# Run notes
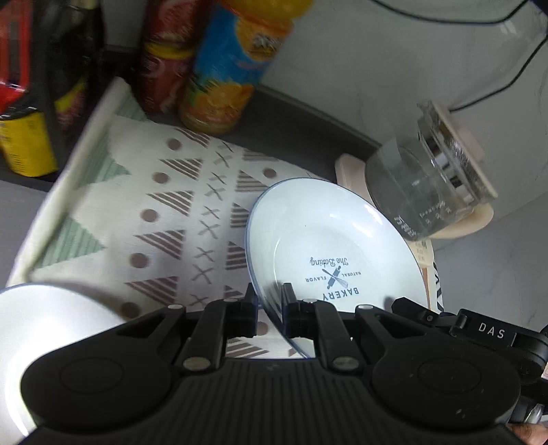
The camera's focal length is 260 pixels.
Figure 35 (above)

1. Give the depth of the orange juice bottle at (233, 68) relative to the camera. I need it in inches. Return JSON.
{"answer_in": 8.3}
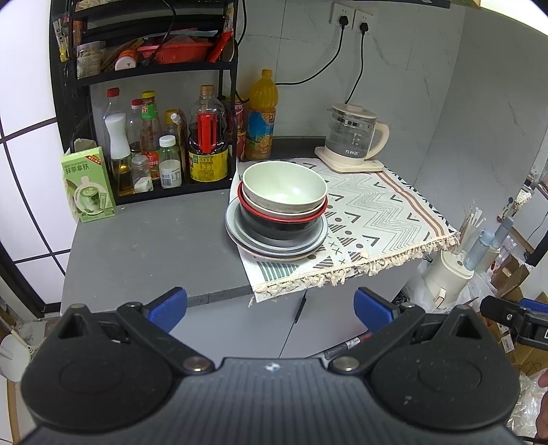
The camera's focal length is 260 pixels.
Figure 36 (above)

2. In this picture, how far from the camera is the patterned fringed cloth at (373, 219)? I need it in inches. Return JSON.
{"answer_in": 23.8}
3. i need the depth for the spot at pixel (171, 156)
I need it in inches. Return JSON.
{"answer_in": 21.9}
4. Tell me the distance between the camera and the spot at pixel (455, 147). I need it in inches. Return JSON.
{"answer_in": 39.6}
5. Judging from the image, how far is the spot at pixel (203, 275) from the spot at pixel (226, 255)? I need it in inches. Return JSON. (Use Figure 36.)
{"answer_in": 2.4}
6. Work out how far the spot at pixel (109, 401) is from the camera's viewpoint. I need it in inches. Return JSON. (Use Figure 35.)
{"answer_in": 1.5}
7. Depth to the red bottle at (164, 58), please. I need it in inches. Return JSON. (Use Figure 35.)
{"answer_in": 8.1}
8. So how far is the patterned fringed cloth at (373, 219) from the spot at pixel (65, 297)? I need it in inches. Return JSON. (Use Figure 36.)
{"answer_in": 27.4}
